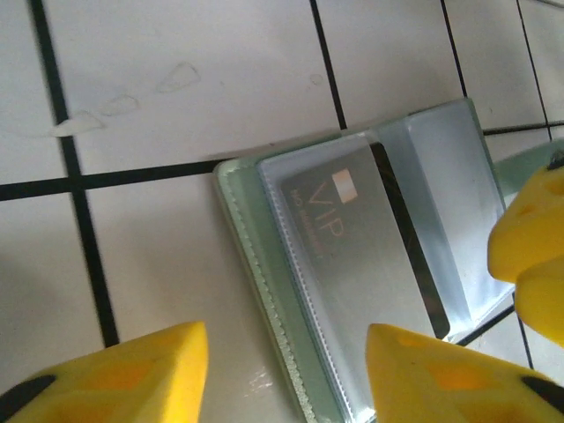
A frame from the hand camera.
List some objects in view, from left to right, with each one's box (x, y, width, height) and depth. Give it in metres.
1. green card holder: [215, 152, 129, 271], 0.112 m
2. gray VIP card: [280, 150, 98, 130], 0.122 m

